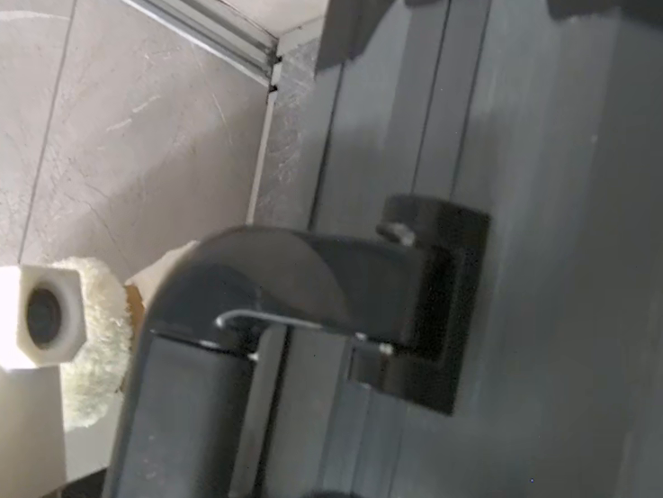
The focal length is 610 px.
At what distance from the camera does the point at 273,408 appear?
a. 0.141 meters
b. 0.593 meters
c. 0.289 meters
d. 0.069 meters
a
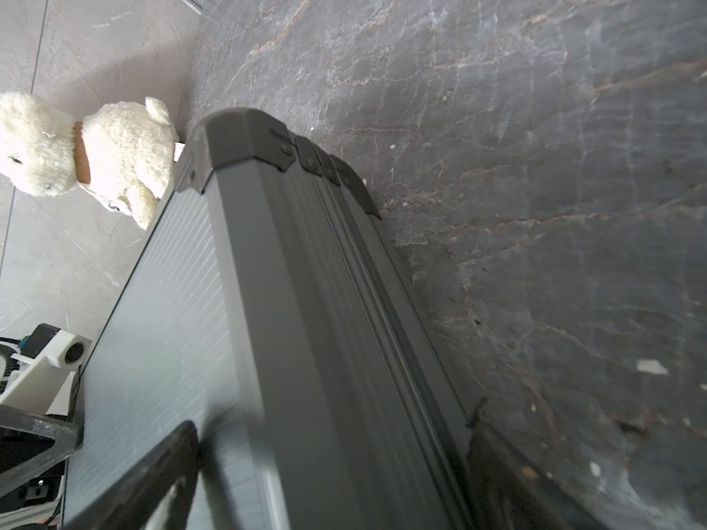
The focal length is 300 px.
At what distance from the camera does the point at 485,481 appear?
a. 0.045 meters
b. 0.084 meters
b
